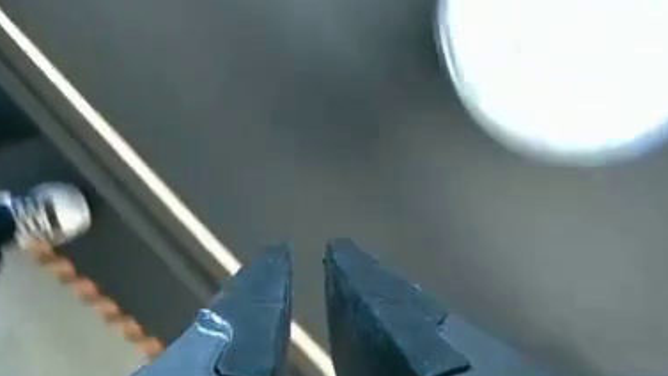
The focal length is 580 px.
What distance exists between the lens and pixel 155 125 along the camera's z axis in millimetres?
234

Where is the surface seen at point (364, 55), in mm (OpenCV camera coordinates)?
(11, -50, 220)

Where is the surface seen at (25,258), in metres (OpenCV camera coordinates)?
(-0.668, 0.153, 1.174)

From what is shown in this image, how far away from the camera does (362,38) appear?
21.8 centimetres

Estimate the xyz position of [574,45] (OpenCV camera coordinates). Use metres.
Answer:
(0.072, -0.043, 0.183)

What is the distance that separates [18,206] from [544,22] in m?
1.10

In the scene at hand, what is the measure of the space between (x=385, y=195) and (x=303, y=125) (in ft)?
0.14

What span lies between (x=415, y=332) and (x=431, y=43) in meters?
0.16

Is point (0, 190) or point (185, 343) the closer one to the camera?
point (185, 343)

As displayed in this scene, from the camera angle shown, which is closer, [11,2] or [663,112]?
[663,112]

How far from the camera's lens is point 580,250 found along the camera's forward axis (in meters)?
0.23

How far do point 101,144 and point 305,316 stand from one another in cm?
11.5

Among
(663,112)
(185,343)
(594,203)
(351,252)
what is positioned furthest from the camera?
(594,203)

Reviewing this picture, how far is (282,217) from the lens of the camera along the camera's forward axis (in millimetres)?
239

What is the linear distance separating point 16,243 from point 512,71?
1.16m

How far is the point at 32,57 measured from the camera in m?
0.23

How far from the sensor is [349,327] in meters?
0.09

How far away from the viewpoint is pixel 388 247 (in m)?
0.24

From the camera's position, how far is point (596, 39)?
0.18 m

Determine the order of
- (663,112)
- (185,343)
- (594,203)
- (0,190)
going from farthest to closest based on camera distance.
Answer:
(0,190) → (594,203) → (663,112) → (185,343)

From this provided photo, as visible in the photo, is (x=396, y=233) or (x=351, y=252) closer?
(x=351, y=252)

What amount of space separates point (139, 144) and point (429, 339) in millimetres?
196

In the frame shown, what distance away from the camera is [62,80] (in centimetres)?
23.3
